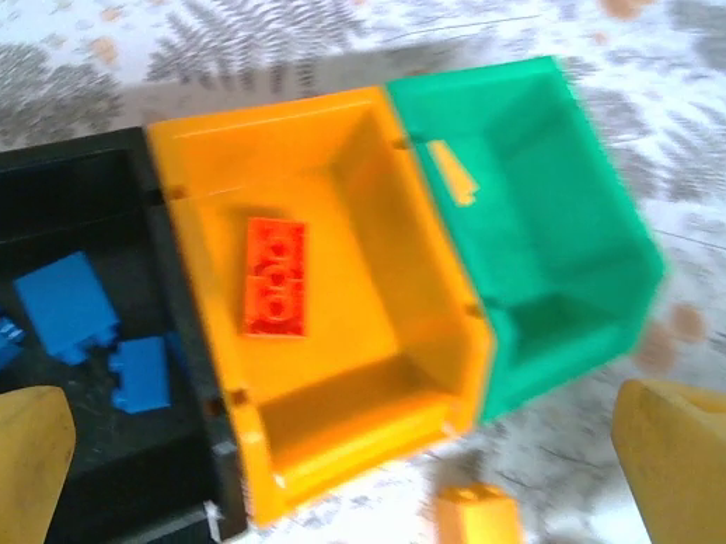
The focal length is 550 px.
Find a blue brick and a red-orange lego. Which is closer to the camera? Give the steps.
Blue brick: pixel (69, 309), depth ≈ 24.6 cm
Red-orange lego: pixel (275, 243), depth ≈ 29.6 cm
Compare the depths: 24.6 < 29.6
Answer: blue brick
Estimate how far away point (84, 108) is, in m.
0.317
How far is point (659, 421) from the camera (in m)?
0.082
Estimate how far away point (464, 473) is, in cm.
30.4
